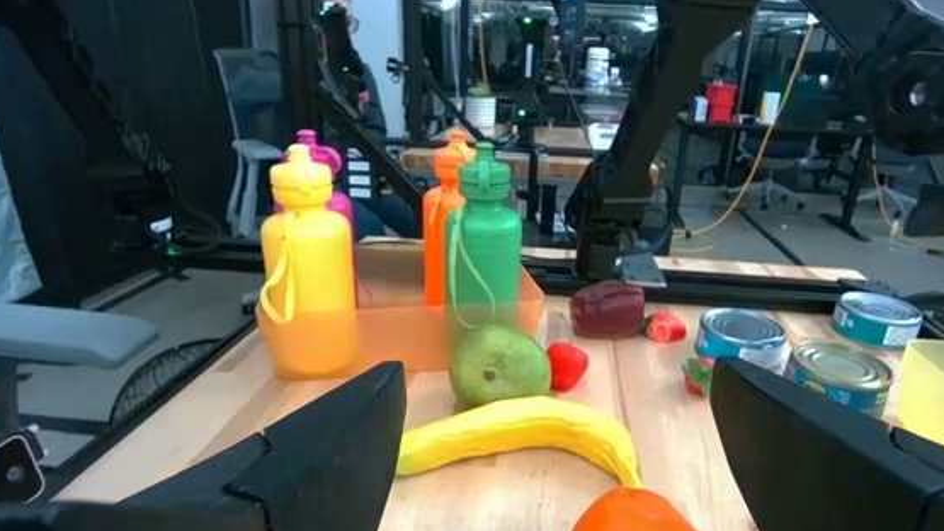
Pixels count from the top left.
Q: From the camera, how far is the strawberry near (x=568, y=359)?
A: The depth of the strawberry near (x=568, y=359) is 488 mm.
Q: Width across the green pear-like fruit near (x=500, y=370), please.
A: To grasp the green pear-like fruit near (x=500, y=370), the gripper must open about 76 mm.
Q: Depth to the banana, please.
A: The z-distance from the camera to the banana is 398 mm.
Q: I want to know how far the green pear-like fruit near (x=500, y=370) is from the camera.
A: Seen from the camera, the green pear-like fruit near (x=500, y=370) lies at a depth of 420 mm.
